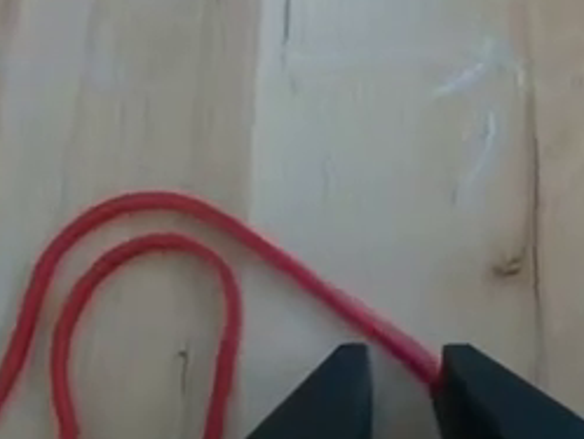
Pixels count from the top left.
how far between pixel (184,92) and pixel (376,217)
Options: 3.9 centimetres | 7.0 centimetres | 2.2 centimetres | 12.5 centimetres

3.9 centimetres

How far into the scene is pixel (266,238), counting from the camera?
Options: 18.2 centimetres | 41.6 centimetres | 12.1 centimetres | 27.5 centimetres

12.1 centimetres

How far is pixel (535,210) from where the picture was taken?
Options: 23.7 centimetres | 11.7 centimetres

11.7 centimetres

Work out how far pixel (106,318) is from the camera's viewpoint.
Options: 2.6 centimetres | 11.9 centimetres | 5.5 centimetres

11.9 centimetres

